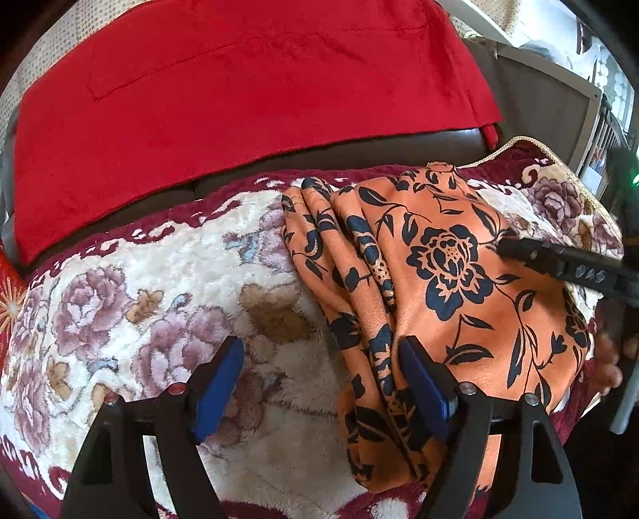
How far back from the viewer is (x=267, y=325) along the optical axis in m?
0.17

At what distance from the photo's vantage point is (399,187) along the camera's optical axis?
174 mm

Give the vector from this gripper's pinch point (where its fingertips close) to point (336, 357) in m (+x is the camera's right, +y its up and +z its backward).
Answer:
(0.011, -0.020, -0.019)

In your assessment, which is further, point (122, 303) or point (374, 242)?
point (122, 303)

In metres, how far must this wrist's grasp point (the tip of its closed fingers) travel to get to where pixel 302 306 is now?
0.04

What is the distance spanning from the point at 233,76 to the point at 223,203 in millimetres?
227

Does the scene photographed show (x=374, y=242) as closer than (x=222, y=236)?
Yes

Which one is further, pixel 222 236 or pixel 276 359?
pixel 222 236

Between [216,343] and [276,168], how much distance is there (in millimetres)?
269

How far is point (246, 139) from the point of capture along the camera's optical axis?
313mm

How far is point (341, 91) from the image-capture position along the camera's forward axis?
12.25 inches

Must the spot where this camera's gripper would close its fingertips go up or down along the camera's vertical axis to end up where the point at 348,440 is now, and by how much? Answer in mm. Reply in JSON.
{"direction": "down", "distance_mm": 51}

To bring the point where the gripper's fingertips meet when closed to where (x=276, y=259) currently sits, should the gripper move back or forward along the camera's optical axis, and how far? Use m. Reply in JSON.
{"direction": "forward", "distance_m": 0.072}

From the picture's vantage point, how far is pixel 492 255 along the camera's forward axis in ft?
0.47

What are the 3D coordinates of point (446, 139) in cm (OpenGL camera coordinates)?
(23.9, 25.2, -36.4)

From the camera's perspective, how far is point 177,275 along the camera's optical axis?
212mm

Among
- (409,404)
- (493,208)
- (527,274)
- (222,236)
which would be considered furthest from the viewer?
(222,236)

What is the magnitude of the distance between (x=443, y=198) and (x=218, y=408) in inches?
8.10

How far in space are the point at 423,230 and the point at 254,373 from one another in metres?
0.15

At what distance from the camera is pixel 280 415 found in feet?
0.43

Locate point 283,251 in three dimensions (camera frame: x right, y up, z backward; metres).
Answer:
(-0.031, 0.017, -0.206)

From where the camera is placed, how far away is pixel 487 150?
0.39m

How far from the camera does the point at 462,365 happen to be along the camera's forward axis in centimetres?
9.1

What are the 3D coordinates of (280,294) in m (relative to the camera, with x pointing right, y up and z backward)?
(-0.030, -0.017, -0.181)

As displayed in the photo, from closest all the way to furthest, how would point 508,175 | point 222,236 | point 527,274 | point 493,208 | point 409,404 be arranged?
1. point 409,404
2. point 527,274
3. point 493,208
4. point 222,236
5. point 508,175

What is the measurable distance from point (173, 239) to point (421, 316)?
0.27 meters

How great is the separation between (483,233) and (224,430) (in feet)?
0.76
